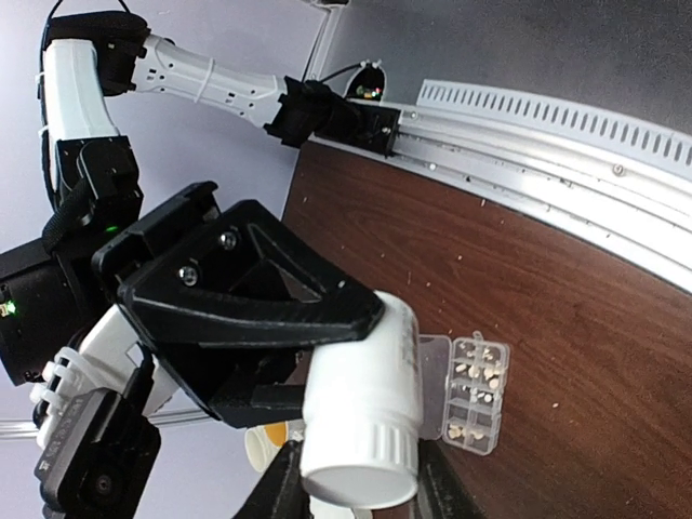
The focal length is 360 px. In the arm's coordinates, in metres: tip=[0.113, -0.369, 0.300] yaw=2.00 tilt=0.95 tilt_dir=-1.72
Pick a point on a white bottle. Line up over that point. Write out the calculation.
White bottle: pixel (363, 400)
Spot straight below the gripper: (601, 336)
Offset right in the picture ≈ 0.009 m, ignoring height (the point only appears left of the landing spot because of the viewpoint)
Offset up in the picture ≈ 0.021 m, ignoring height (the point only appears below the landing spot because of the viewpoint)
Picture right, in the arm's axes = (cos(yaw), sin(yaw)) = (cos(2.00), sin(2.00)) = (-0.416, 0.909)
Picture up, in the arm's axes = (-sin(yaw), cos(yaw)) = (-0.909, -0.416)
Move = offset right · picture right + offset up · picture up = 0.009 · (-0.416, 0.909) + 0.021 · (-0.909, -0.416) = (-0.023, -0.001) m
Goal = tip + move = (0.113, -0.369) + (-0.023, -0.001) = (0.090, -0.370) m
Length of the move = √((-0.023)² + (-0.001)²) = 0.023 m
Lined up already (within 0.02 m)? 0.023 ≥ 0.02, so no
